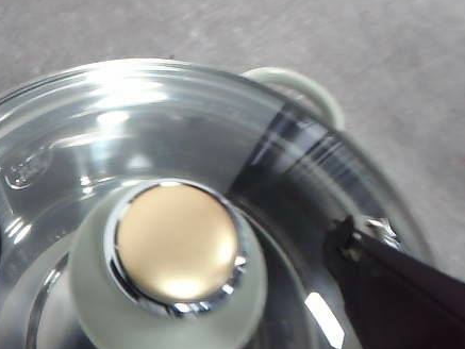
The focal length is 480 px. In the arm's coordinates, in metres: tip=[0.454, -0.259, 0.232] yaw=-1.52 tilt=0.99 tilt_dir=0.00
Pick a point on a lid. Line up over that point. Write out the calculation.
Lid: at (165, 196)
Going straight down, the gripper lands at: (159, 271)
Offset right in the picture ≈ 0.002 m
Offset up in the picture ≈ 0.026 m
Picture right, in the arm's axes = (cos(yaw), sin(yaw)) = (cos(-1.52), sin(-1.52)) = (0.051, -0.999)
Picture up, in the arm's axes = (-sin(yaw), cos(yaw)) = (0.999, 0.051)
Move = offset right × picture right + offset up × picture up = 0.002 × (0.051, -0.999) + 0.026 × (0.999, 0.051) = (0.026, -0.001) m
Goal = tip + move = (0.454, -0.259) + (0.026, -0.001) = (0.480, -0.260) m
Length of the move = √(0.026² + (-0.001)²) = 0.026 m
Lined up before the move (within 0.02 m)? 0.026 ≥ 0.02, so no
